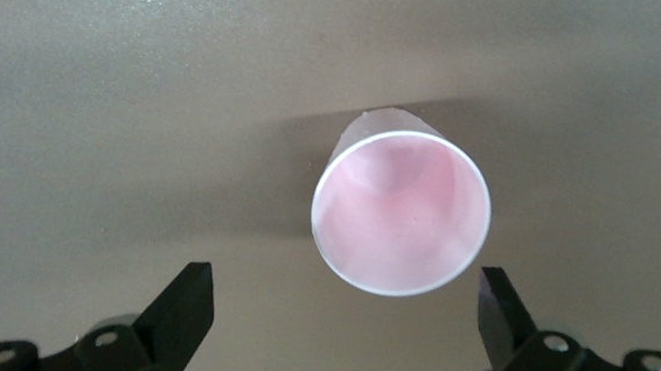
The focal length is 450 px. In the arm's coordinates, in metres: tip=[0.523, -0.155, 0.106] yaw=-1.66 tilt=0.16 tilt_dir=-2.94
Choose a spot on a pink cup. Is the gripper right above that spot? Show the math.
Pink cup: at (416, 190)
Going straight down, the gripper lands at: (349, 183)
Offset right in the image: about 0.039 m
Offset up in the image: about -0.003 m
Image right, in the arm's axes = (cos(yaw), sin(yaw)) = (cos(-1.66), sin(-1.66)) = (-0.089, -0.996)
Image up, in the arm's axes = (-sin(yaw), cos(yaw)) = (0.996, -0.089)
Move = offset right * image right + offset up * image up = 0.039 * (-0.089, -0.996) + (-0.003) * (0.996, -0.089) = (-0.006, -0.039) m
Goal = tip + move = (0.523, -0.155) + (-0.006, -0.039) = (0.517, -0.194) m
Length of the move = sqrt((-0.006)^2 + (-0.039)^2) = 0.039 m
Lined up (within 0.02 m)? 0.039 >= 0.02, so no
